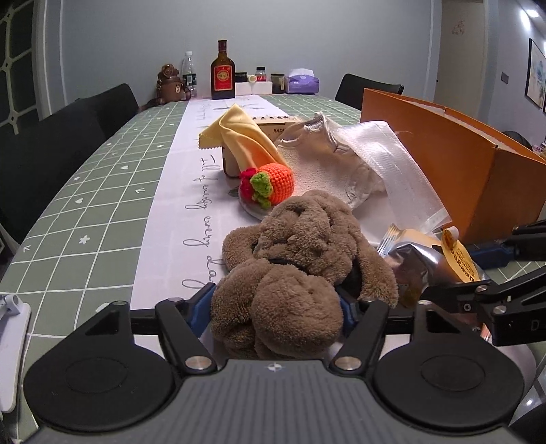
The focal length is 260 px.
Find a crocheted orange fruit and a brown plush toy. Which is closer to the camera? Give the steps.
Crocheted orange fruit: pixel (266, 185), depth ≈ 23.7 cm
Brown plush toy: pixel (275, 306), depth ≈ 10.9 cm
Comparison: 10.9 < 23.7
Answer: brown plush toy
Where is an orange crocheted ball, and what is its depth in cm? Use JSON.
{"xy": [281, 176], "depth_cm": 24.6}
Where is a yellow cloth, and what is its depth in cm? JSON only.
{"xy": [235, 131], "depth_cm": 26.1}
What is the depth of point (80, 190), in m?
0.310
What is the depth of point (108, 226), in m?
0.238
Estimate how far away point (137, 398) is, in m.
0.042
